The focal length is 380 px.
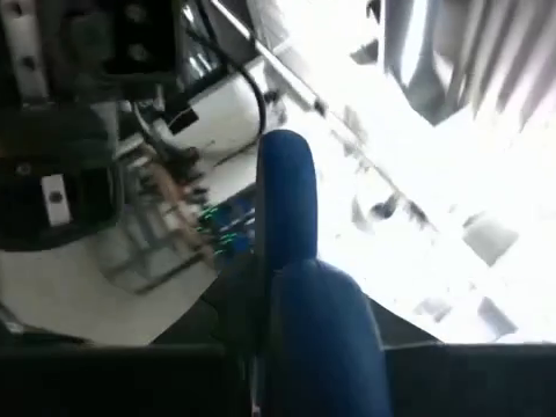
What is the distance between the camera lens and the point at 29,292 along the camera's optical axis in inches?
83.91

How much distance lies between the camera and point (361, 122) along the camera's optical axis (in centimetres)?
361.1

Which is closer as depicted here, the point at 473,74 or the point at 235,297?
the point at 235,297

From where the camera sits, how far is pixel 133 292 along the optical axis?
12.136ft

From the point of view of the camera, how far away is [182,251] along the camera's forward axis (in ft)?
12.921

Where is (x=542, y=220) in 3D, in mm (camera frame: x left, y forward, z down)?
(-2027, 3079, 94)

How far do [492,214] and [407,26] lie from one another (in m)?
1.739

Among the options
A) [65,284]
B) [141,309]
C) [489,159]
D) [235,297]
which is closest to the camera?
[235,297]

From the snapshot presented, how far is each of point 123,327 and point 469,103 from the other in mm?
3196

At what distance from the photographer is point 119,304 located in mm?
3234

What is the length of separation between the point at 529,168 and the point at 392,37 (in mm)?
1361

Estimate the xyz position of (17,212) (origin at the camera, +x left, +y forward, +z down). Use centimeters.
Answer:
(12.0, 16.3, 0.2)

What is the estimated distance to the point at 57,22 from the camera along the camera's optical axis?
0.149m

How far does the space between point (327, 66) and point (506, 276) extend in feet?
8.203

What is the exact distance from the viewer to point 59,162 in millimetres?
159

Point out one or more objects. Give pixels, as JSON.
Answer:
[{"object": "blue-handled scissors", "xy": [306, 290]}]

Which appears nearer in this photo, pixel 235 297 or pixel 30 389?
pixel 30 389

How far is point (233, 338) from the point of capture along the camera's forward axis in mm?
61
